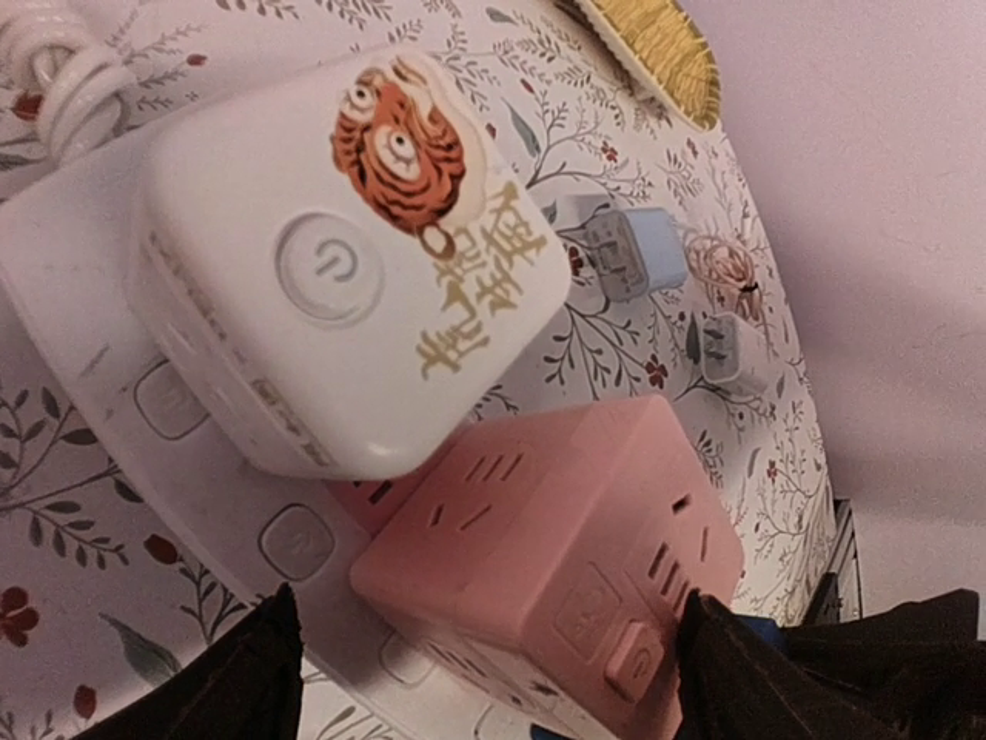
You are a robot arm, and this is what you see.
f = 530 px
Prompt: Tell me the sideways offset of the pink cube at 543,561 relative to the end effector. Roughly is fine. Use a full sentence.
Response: With respect to the gripper tips, the lateral displacement of the pink cube at 543,561 is 8 mm right.

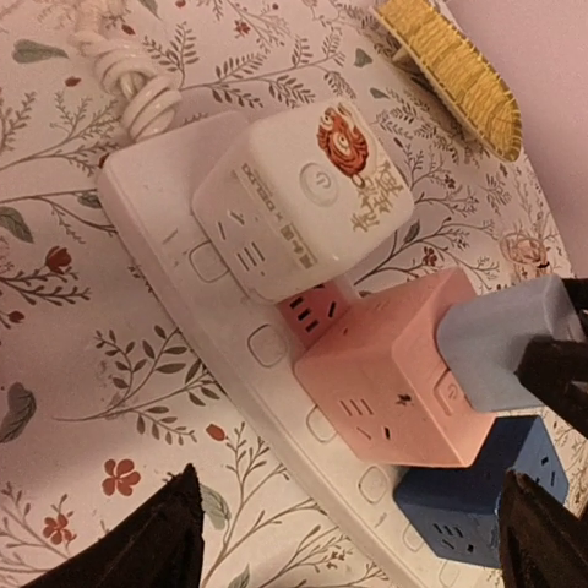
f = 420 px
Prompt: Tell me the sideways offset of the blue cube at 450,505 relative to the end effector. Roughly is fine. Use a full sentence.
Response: With respect to the gripper tips, the lateral displacement of the blue cube at 450,505 is 43 mm right.

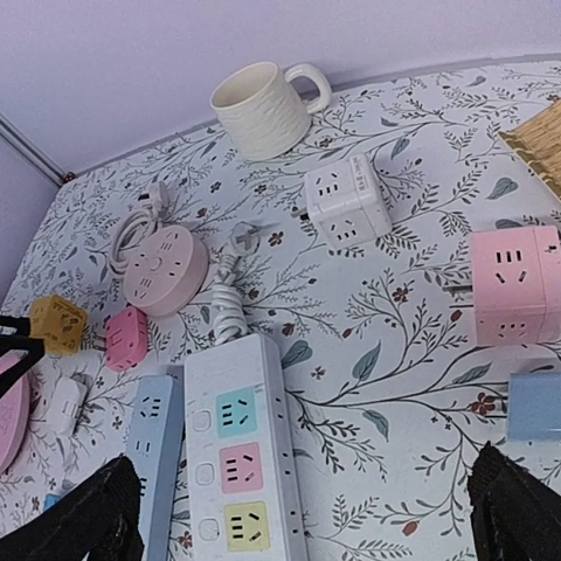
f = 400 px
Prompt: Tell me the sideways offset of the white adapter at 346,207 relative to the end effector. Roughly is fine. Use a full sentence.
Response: With respect to the gripper tips, the lateral displacement of the white adapter at 346,207 is 35 mm right.

